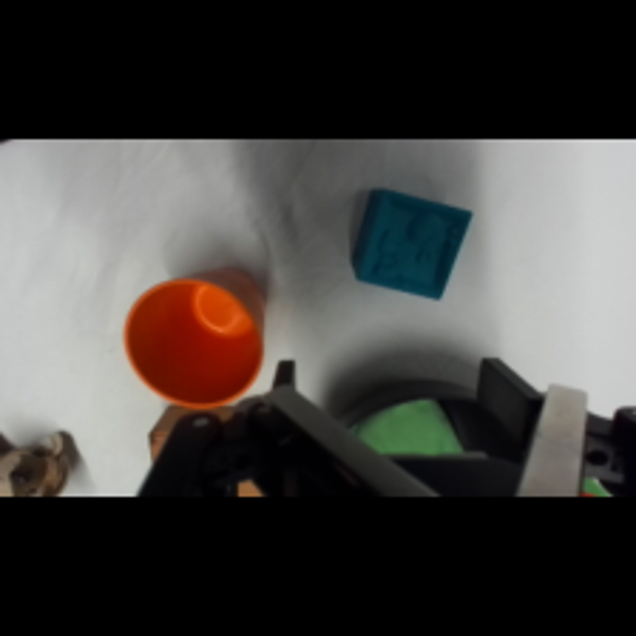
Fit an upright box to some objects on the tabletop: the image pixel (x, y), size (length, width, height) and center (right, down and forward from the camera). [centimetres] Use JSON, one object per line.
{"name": "orange cup", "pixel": [194, 342], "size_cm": [7.8, 7.5, 7.9], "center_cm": [-6.9, 0.6, 23.2]}

